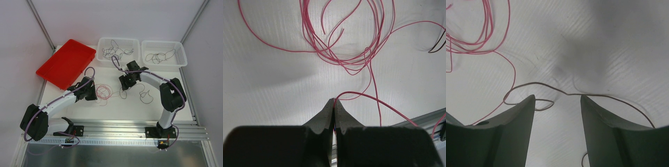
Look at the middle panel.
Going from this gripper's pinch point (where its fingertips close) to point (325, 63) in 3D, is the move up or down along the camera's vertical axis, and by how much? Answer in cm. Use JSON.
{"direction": "up", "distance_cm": 5.0}

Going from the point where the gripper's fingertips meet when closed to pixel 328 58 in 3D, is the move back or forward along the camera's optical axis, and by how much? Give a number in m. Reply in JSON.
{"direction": "forward", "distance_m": 0.030}

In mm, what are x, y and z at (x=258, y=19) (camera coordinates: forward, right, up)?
(141, -76, 71)

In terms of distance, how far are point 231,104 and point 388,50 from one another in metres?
0.229

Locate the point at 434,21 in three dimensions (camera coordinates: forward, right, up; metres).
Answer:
(0.213, 0.167, 0.107)

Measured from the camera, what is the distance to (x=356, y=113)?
0.243m

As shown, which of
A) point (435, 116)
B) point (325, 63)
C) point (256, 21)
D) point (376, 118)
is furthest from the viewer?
point (435, 116)

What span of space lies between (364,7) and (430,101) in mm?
262

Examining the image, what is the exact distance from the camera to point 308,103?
7.99 inches

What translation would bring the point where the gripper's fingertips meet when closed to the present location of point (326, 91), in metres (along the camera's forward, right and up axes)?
(0.054, -0.006, 0.011)

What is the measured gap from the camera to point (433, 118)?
1.113 ft

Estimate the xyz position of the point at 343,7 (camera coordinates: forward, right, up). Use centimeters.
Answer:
(16.2, 1.5, 9.7)

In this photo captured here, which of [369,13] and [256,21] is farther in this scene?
[369,13]

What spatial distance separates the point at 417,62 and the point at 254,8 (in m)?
0.255

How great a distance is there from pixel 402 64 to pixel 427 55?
5.6 centimetres

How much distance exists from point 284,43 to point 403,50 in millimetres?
181

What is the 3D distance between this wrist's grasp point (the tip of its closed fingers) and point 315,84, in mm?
53

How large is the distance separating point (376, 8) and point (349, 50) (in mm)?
63

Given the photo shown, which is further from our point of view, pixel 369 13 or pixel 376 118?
pixel 376 118

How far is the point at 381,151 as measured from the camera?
29mm

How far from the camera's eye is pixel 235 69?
0.154m

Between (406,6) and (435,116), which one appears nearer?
(406,6)

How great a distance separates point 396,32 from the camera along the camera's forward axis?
199mm

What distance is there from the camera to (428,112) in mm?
319

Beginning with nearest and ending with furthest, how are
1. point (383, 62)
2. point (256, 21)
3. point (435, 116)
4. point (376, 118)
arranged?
point (256, 21), point (383, 62), point (376, 118), point (435, 116)

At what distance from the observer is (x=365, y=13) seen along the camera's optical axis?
0.173m

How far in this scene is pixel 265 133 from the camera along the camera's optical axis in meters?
0.033
